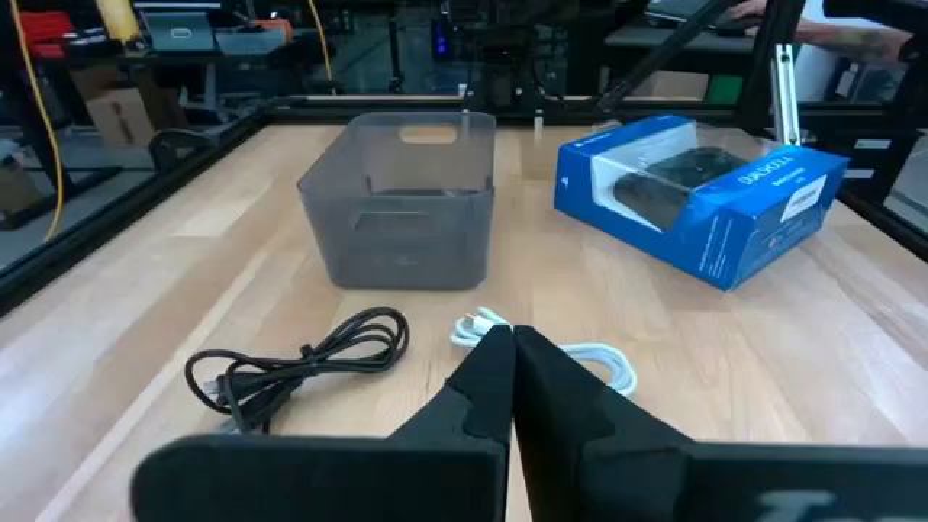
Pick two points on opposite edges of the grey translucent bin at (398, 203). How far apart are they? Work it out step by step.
Real size ≈ 13.1 cm
Edges: (302, 198), (493, 202)
Size in pixels = √((493 - 302)² + (202 - 198)²) = 191 px
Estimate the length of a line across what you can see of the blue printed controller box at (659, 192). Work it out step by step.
Real size ≈ 24.0 cm
Edges: (557, 168), (816, 230)
Size in pixels = √((816 - 557)² + (230 - 168)²) = 266 px
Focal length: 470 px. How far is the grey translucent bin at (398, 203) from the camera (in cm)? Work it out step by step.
Depth = focal length × real size / size in pixels = 470 × 13.1 / 191 = 32.2 cm
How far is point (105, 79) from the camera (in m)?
2.905
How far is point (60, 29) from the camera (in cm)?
186.3
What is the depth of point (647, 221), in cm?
40.1
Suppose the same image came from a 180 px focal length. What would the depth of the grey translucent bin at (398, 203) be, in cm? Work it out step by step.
Depth = focal length × real size / size in pixels = 180 × 13.1 / 191 = 12.3 cm
